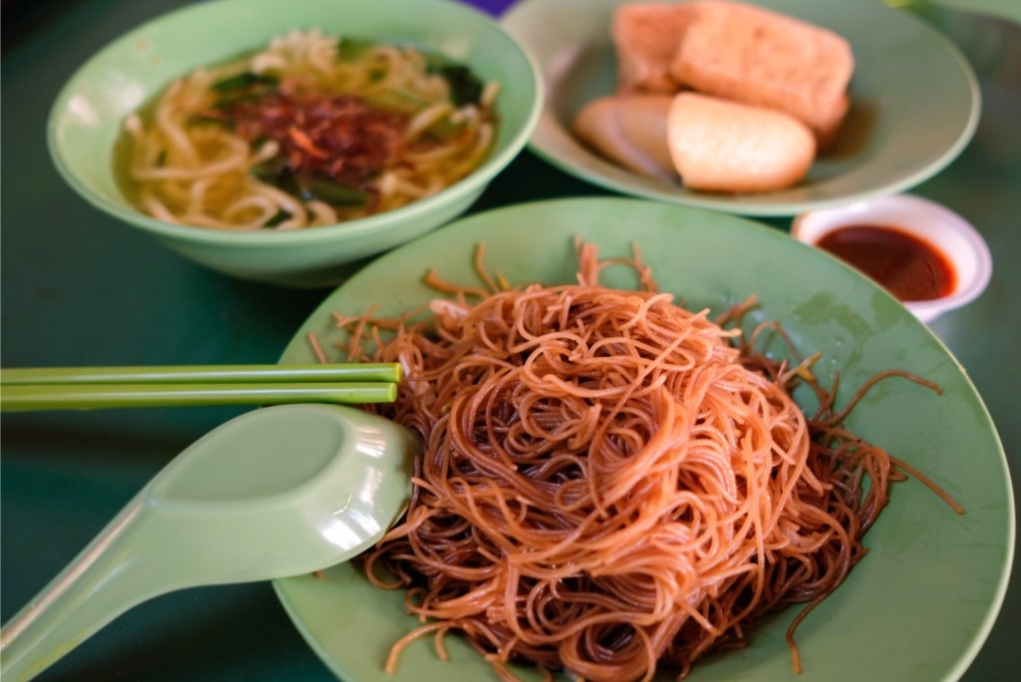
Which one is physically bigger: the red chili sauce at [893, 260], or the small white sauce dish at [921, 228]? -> small white sauce dish
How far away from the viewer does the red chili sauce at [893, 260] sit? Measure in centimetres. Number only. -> 30
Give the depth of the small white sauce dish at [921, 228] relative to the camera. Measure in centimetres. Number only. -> 31
